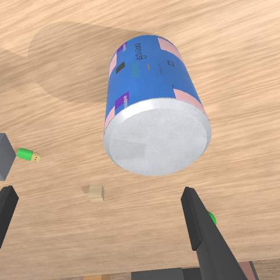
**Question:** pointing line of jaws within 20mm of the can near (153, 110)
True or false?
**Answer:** False

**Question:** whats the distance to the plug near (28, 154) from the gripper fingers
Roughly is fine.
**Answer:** Looks like 214mm.

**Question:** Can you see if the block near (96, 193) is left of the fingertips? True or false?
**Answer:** True

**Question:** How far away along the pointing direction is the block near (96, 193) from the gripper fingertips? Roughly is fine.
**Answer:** Around 128mm forward.

